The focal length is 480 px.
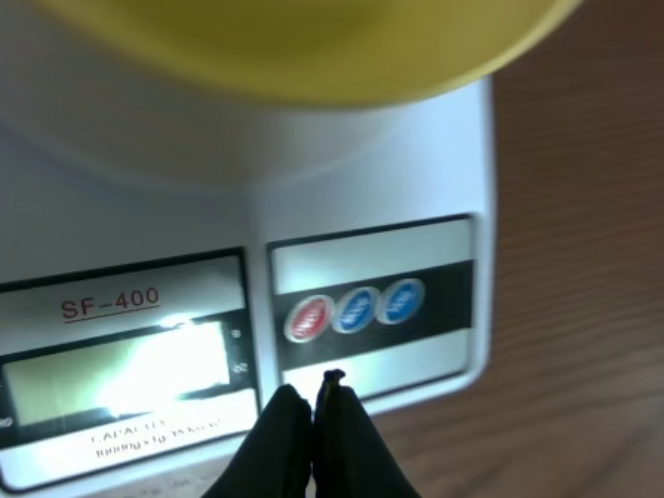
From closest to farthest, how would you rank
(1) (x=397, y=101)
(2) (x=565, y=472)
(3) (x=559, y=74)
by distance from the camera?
1. (1) (x=397, y=101)
2. (3) (x=559, y=74)
3. (2) (x=565, y=472)

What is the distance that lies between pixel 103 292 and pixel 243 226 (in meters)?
0.038

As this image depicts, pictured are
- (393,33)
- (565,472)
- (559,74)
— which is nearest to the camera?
(393,33)

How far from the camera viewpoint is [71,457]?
0.395 feet

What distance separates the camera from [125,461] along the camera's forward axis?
0.126m

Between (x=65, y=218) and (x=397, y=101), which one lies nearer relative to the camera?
(x=397, y=101)

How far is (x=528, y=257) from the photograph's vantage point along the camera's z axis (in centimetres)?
18.8

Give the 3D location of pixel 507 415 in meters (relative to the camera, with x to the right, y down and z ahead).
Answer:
(0.070, 0.067, 0.195)

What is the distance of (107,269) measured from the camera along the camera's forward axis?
0.114 metres

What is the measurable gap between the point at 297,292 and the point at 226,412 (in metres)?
0.039

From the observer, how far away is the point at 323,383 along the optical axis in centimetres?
14.4

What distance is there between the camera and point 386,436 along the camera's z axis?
6.86 inches

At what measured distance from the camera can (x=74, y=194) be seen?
0.353 ft

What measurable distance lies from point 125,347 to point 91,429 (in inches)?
0.93

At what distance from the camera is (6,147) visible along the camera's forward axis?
0.332 ft

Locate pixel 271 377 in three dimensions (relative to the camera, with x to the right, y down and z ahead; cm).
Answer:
(-1.7, 3.7, 13.7)

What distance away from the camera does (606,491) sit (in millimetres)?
222

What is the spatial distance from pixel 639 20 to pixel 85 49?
20.7 centimetres

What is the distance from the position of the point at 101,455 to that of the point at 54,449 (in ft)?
0.038

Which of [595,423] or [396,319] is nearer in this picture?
[396,319]

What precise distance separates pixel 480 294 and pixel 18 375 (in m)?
0.132

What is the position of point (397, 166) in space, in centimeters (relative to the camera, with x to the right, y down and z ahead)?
(1.8, -2.3, 13.6)

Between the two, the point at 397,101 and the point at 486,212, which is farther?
the point at 486,212
